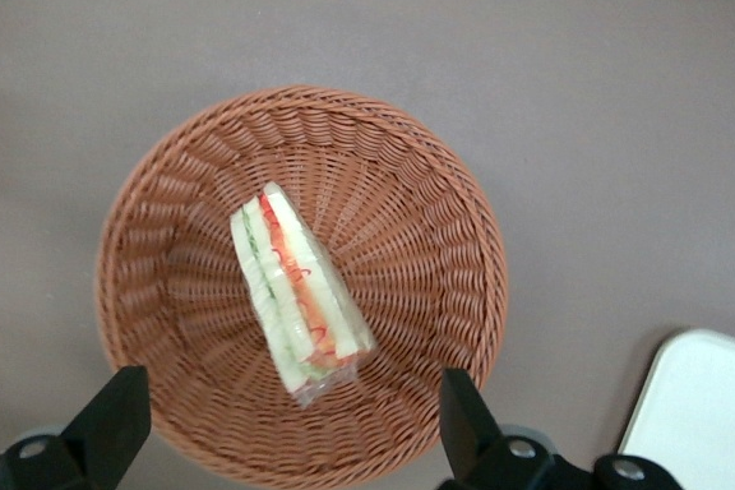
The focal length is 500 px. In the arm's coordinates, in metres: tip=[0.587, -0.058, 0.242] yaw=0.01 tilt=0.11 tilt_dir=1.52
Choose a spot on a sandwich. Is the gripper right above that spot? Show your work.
Sandwich: at (297, 289)
Spot straight below the gripper: (312, 292)
Error right in the image ≈ -0.009 m
Error up in the image ≈ 0.001 m
Image right, in the arm's axes = (cos(yaw), sin(yaw)) = (cos(0.01), sin(0.01)) = (1.000, 0.010)
Image up, in the arm's axes = (-sin(yaw), cos(yaw)) = (-0.010, 1.000)
Move = error right × image right + error up × image up = -0.009 × (1.000, 0.010) + 0.001 × (-0.010, 1.000) = (-0.009, 0.001) m
Target = tip + move = (0.587, -0.058) + (-0.009, 0.001) = (0.578, -0.057) m
Length of the move = √((-0.009)² + 0.001²) = 0.009 m
Lined up (within 0.02 m)? 0.009 < 0.02, so yes
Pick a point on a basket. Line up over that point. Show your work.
Basket: at (434, 212)
Spot straight below the gripper: (312, 292)
Error right in the image ≈ 0.091 m
Error up in the image ≈ 0.043 m
Image right, in the arm's axes = (cos(yaw), sin(yaw)) = (cos(0.01), sin(0.01)) = (1.000, 0.010)
Image up, in the arm's axes = (-sin(yaw), cos(yaw)) = (-0.010, 1.000)
Move = error right × image right + error up × image up = 0.091 × (1.000, 0.010) + 0.043 × (-0.010, 1.000) = (0.091, 0.044) m
Target = tip + move = (0.587, -0.058) + (0.091, 0.044) = (0.678, -0.014) m
Length of the move = √(0.091² + 0.044²) = 0.101 m
Lined up already (within 0.02 m)? 0.101 ≥ 0.02, so no
